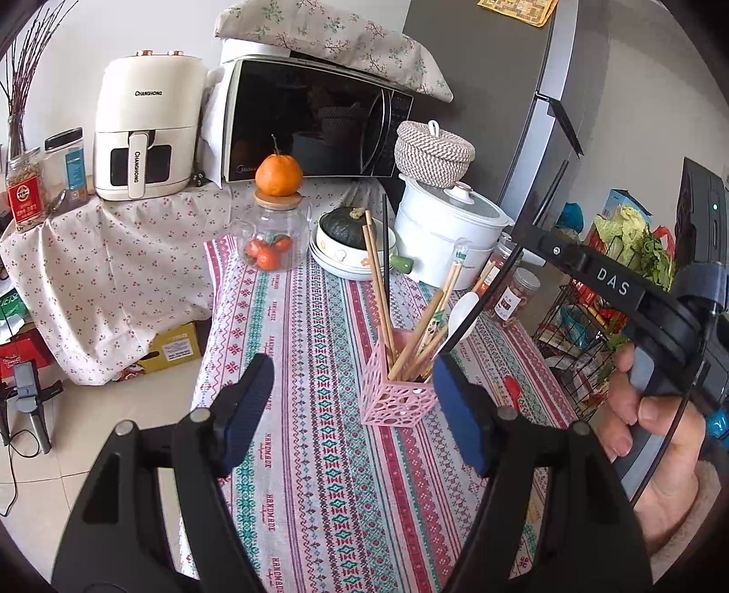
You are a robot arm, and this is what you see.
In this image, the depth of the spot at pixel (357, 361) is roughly 379 mm.
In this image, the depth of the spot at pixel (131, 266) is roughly 454 mm.
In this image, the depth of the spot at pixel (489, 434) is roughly 67 mm.
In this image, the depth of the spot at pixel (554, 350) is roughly 572 mm.
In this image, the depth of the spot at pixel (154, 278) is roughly 509 mm.
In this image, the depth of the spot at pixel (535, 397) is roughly 376 mm.
